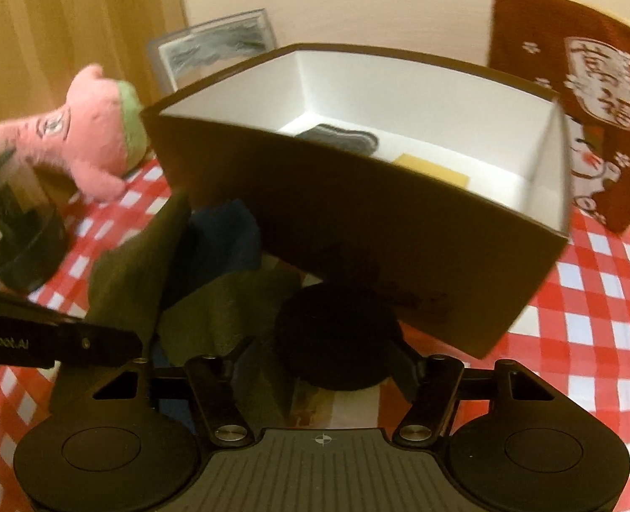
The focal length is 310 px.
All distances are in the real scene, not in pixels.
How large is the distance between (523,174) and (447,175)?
0.135 m

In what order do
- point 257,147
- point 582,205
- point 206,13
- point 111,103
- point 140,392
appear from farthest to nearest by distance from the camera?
1. point 206,13
2. point 111,103
3. point 582,205
4. point 257,147
5. point 140,392

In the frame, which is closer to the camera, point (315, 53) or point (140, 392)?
point (140, 392)

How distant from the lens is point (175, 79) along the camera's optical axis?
16.66 inches

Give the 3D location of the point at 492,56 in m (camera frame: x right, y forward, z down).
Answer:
(0.194, 0.256, -0.224)

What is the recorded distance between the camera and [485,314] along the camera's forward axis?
0.150 m

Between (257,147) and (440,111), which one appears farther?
(440,111)

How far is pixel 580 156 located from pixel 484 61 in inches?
10.70

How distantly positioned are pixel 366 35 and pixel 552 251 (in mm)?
512

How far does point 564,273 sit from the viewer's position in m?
0.213

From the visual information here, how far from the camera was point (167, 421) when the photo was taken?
0.056 m

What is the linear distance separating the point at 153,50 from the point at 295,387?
1.744 ft

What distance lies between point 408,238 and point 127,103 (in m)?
0.414

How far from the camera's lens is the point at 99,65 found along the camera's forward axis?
14.31 inches

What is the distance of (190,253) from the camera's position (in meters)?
0.231

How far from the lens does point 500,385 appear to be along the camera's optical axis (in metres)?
0.068

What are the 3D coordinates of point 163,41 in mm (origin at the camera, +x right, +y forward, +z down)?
(-252, 385, -357)

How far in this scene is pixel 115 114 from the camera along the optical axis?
1.062ft

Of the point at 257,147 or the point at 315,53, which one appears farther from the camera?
the point at 315,53

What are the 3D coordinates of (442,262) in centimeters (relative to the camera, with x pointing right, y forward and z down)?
(6.3, 14.7, 0.3)

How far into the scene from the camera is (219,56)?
44.1cm

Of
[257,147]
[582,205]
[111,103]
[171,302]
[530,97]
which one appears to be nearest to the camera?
[257,147]

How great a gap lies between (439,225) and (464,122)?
250 mm
